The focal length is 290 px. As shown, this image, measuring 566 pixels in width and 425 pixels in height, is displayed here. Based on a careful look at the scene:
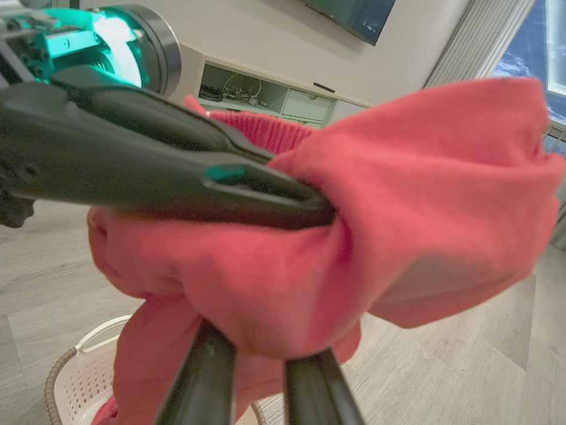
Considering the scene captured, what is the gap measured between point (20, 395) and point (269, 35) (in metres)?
1.864

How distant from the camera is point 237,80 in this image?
150.7 centimetres

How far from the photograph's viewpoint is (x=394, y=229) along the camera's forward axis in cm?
7.7

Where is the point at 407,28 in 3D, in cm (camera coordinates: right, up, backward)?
(108.8, 161.8, -265.4)

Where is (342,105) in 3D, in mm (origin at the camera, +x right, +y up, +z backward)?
(380, 682, -1925)

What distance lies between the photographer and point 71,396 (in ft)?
1.402

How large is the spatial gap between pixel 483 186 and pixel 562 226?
152.58 inches

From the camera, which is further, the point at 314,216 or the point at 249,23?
the point at 249,23

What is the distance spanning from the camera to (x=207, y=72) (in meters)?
1.377

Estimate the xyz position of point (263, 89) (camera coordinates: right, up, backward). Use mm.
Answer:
(-109, 667, -1593)

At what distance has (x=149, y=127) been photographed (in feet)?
0.300

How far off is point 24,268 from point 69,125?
2.659 feet

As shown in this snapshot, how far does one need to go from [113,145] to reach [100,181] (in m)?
0.011

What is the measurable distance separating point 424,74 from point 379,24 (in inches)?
60.16

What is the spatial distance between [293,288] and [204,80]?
5.003 feet

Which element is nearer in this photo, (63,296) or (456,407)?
(63,296)

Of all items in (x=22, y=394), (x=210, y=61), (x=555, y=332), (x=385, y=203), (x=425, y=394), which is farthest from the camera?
(x=555, y=332)

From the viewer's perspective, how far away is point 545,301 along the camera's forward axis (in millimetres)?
1666

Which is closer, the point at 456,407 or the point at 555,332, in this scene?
the point at 456,407

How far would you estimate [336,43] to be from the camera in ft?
6.992

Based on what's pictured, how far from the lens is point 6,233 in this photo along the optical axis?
27.58 inches

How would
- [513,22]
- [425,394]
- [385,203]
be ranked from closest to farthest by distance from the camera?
[385,203] → [425,394] → [513,22]

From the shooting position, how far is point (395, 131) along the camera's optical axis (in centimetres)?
9.2
